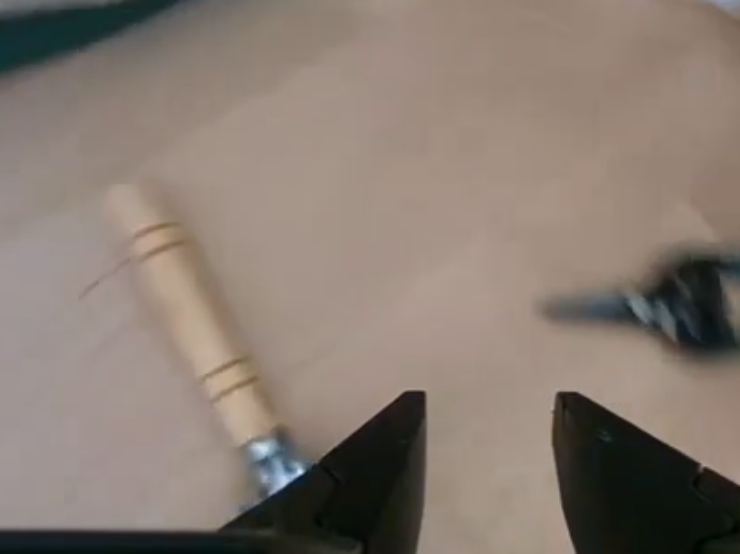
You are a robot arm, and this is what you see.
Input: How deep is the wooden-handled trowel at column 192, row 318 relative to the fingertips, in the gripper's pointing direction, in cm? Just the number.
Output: 8.6
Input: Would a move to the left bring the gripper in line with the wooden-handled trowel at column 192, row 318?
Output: Yes
